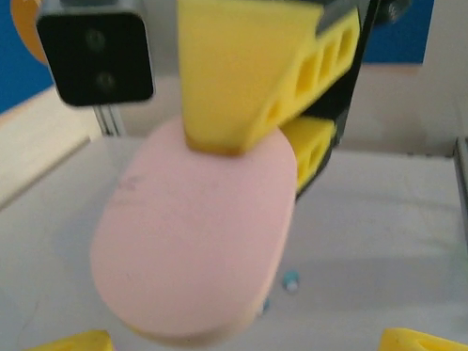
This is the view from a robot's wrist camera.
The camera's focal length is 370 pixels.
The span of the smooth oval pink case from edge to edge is 1.5 inches.
